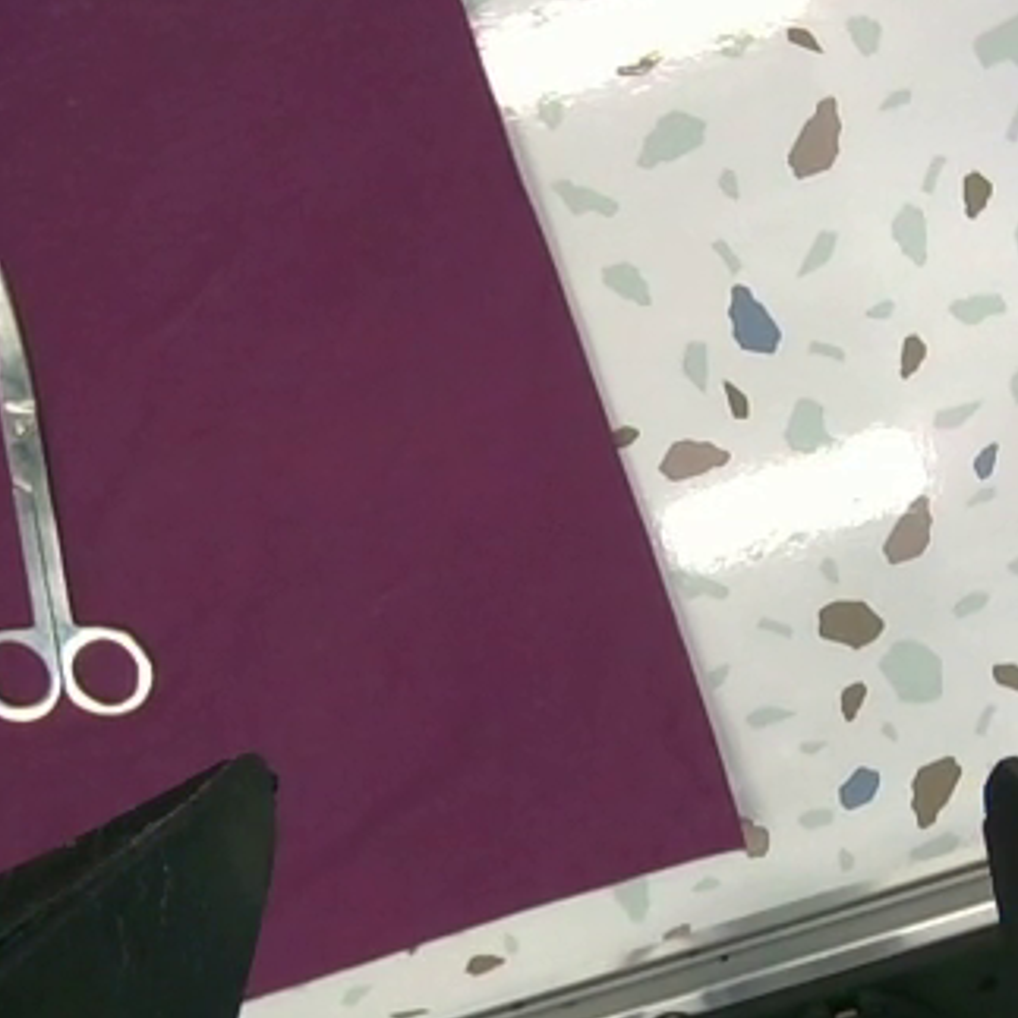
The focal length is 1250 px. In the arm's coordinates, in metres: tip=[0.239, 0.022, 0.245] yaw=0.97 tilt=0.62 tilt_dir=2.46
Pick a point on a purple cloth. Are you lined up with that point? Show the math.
Purple cloth: pixel (190, 92)
Going straight down, the gripper lands at: (592, 502)
Offset right in the picture ≈ -0.107 m
Offset up in the picture ≈ 0.114 m
Picture right, in the arm's axes = (cos(yaw), sin(yaw)) = (cos(0.97), sin(0.97)) = (0.565, 0.825)
Picture up, in the arm's axes = (-sin(yaw), cos(yaw)) = (-0.825, 0.565)
Move = offset right * picture right + offset up * picture up = -0.107 * (0.565, 0.825) + 0.114 * (-0.825, 0.565) = (-0.155, -0.024) m
Target = tip + move = (0.239, 0.022) + (-0.155, -0.024) = (0.084, -0.002) m
Length of the move = sqrt((-0.155)^2 + (-0.024)^2) = 0.157 m
Lined up (within 0.02 m)? 0.157 >= 0.02, so no
